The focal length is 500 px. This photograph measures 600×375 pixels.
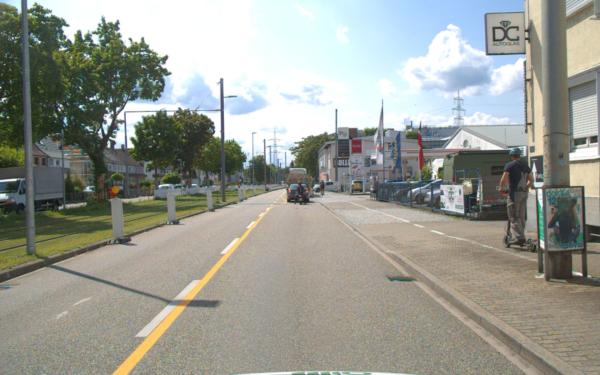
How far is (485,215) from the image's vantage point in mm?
18439

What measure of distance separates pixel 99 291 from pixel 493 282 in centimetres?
575

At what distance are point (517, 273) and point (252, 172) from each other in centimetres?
6769

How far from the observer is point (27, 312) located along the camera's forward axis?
21.1ft

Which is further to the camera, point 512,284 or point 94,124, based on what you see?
point 94,124

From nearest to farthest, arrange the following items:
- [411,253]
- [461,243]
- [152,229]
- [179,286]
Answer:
[179,286] < [411,253] < [461,243] < [152,229]

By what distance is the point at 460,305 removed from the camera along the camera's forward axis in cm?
656

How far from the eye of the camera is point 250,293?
711cm

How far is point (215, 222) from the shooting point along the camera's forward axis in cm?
1958

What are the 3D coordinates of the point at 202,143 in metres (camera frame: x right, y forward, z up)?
(-14.84, 73.11, 5.67)

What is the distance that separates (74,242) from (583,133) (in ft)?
42.2

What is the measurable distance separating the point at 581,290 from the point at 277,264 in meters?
5.17

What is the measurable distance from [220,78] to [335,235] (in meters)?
30.8

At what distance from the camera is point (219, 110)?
4309cm

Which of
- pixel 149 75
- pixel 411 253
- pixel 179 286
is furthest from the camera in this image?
pixel 149 75

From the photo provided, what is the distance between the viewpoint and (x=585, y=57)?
10648 mm

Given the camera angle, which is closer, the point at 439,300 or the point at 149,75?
the point at 439,300

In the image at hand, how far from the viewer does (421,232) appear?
1457 cm

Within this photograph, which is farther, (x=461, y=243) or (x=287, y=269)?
(x=461, y=243)

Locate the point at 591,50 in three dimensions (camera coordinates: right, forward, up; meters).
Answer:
(5.92, 10.43, 2.64)

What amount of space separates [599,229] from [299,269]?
21.3ft

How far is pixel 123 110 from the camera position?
41.7m

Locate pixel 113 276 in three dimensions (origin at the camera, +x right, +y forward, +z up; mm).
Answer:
(-3311, 8717, -1518)
